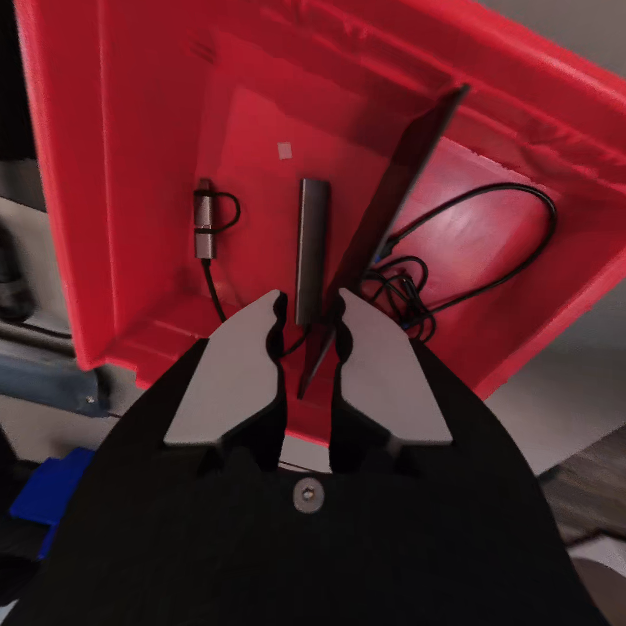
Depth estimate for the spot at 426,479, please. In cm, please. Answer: About 5.5cm.
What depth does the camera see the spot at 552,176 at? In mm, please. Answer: The camera is 157mm from the spot at 552,176.
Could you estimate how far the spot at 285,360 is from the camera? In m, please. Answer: Its depth is about 0.228m.
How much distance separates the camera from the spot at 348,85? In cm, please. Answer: 15.3cm or so.
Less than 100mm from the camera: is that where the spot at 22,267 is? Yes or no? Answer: No
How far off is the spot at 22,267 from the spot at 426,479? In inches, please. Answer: Around 14.7in, point to point.
